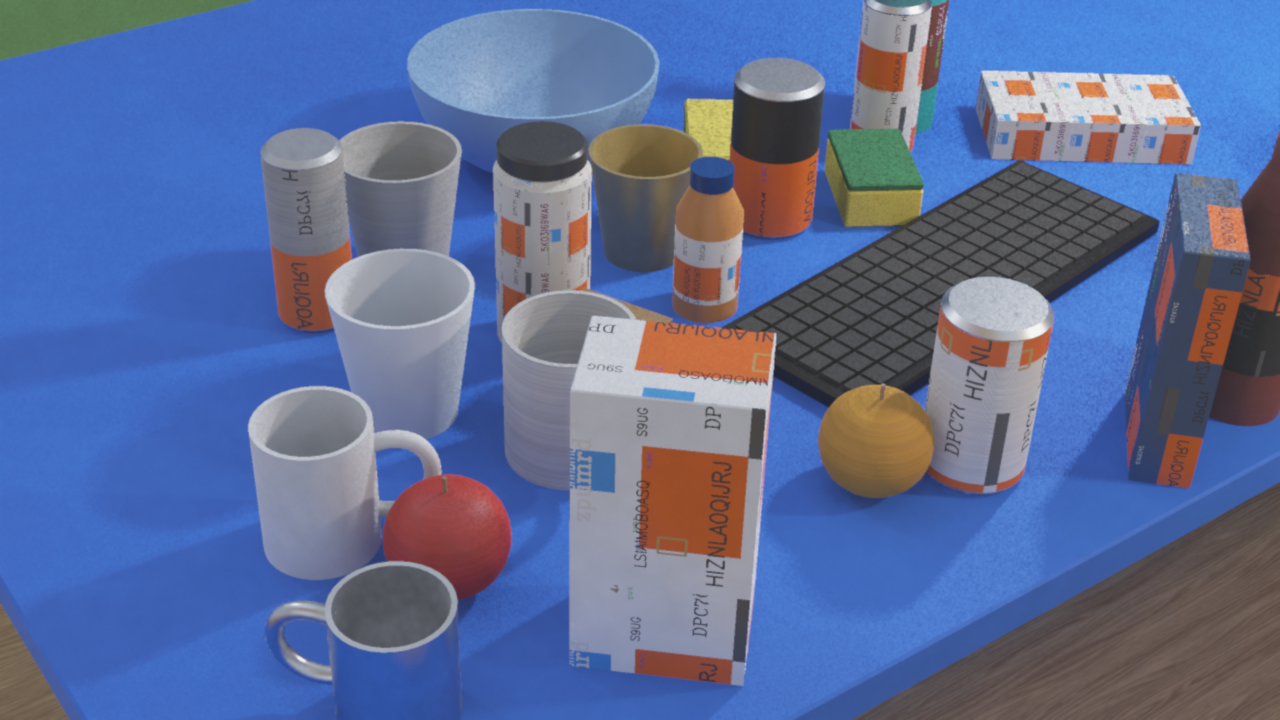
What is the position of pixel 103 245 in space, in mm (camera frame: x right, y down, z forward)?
(-395, -84, 1283)

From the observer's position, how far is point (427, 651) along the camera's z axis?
854 millimetres

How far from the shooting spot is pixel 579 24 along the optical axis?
4.742 feet

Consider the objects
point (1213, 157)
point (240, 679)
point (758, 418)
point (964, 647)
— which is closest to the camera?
point (758, 418)

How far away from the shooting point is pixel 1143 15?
1.67m

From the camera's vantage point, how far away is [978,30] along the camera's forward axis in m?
1.63

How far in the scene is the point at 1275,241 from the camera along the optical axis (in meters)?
1.06

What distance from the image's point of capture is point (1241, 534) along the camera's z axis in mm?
2191

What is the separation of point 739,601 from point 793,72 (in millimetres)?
504

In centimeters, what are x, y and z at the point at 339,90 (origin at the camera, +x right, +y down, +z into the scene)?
(-25.8, -23.2, 149.9)

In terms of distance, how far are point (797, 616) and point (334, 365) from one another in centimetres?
37.5

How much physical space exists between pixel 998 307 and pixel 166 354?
55.0 cm

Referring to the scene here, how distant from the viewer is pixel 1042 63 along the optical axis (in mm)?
1578

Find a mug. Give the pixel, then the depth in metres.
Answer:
[382,621], 0.916 metres

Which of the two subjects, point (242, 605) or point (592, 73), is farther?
point (592, 73)

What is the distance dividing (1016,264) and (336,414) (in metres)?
0.53

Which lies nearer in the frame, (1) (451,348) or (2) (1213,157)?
(1) (451,348)

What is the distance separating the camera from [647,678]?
0.94 m
